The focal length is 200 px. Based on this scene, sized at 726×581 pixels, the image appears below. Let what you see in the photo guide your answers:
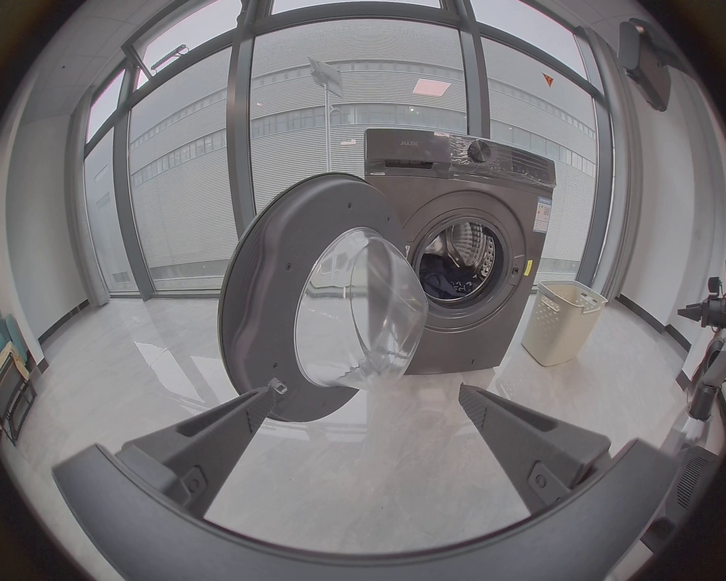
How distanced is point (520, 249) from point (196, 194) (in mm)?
1915

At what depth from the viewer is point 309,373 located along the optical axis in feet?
0.887

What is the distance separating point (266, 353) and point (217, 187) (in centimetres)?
148.3

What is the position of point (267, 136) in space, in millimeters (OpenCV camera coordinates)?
(-601, -974, 974)

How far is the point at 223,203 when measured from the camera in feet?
3.726

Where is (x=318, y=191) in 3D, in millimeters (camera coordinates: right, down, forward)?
(-52, -118, 218)

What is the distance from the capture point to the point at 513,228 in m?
0.481

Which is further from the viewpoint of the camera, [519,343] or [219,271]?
[219,271]

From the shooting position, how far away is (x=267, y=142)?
992mm

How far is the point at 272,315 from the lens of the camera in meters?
0.202

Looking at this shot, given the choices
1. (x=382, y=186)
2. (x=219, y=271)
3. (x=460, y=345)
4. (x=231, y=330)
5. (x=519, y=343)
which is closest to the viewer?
(x=231, y=330)

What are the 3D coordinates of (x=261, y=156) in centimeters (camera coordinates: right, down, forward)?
(-64.6, -85.7, 103.2)

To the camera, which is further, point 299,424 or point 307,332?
point 299,424

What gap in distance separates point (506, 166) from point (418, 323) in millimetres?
485

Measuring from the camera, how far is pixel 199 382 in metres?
0.667

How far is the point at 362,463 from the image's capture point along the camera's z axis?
453mm

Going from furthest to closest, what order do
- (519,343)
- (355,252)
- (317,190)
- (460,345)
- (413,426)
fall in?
1. (519,343)
2. (460,345)
3. (413,426)
4. (355,252)
5. (317,190)

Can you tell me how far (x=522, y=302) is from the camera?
1.905 ft

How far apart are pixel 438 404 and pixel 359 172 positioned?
126.0 centimetres

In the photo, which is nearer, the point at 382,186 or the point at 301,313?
the point at 301,313

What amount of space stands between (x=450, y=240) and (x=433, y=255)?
98mm

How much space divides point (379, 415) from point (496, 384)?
1.643 feet

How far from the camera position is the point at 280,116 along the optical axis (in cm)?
91.9
